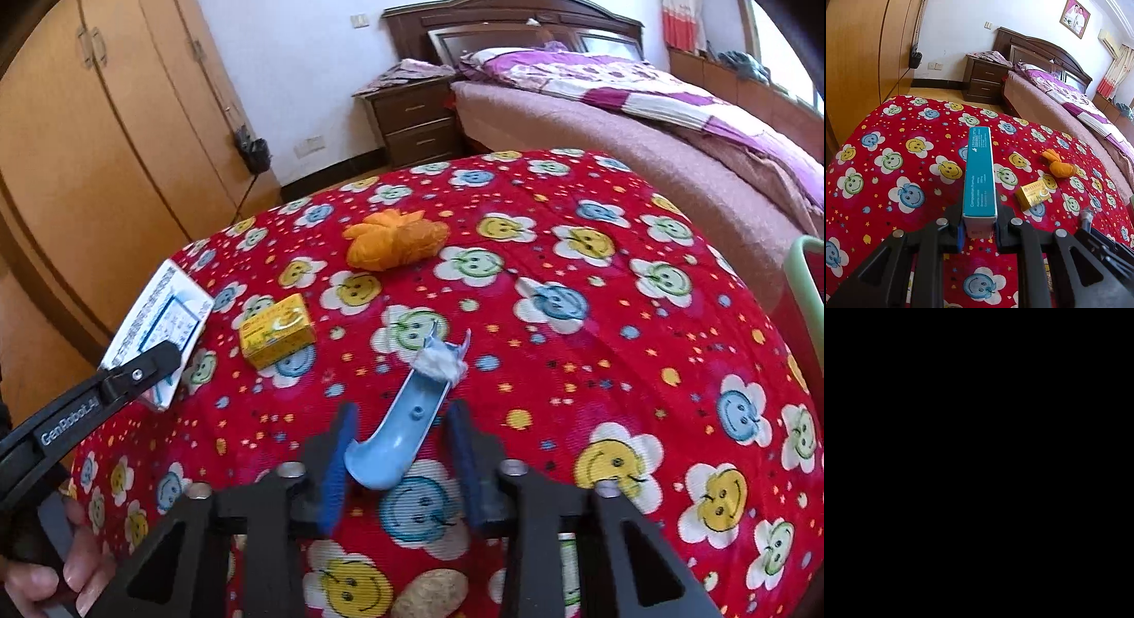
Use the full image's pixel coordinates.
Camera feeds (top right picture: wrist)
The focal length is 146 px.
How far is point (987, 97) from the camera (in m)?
1.585
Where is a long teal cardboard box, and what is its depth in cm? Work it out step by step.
Location: (979, 175)
Edges: (964, 182), (994, 182)
Apparent size = 994 − 964 = 30 px
Physical size ≈ 1.8 cm
Distance = focal length × physical size ÷ apparent size = 146 × 1.8 ÷ 30 = 8.8 cm
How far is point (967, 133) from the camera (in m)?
0.228
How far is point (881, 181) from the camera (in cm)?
13.1
